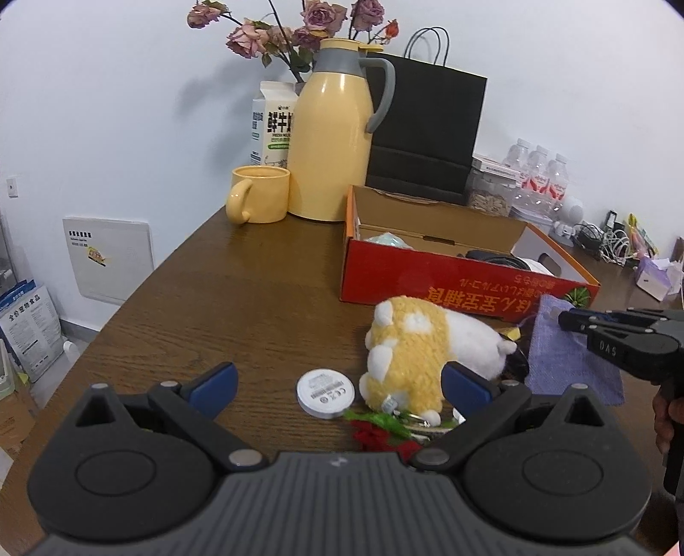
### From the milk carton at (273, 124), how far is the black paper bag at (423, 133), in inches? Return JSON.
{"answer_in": 11.6}

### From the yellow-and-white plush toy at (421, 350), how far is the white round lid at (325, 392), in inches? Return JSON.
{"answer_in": 2.8}

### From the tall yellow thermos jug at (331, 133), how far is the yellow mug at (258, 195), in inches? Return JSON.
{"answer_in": 5.8}

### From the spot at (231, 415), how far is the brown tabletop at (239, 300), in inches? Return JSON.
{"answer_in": 5.5}

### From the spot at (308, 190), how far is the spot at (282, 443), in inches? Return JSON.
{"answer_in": 16.0}

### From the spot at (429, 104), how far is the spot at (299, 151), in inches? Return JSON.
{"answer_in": 11.5}

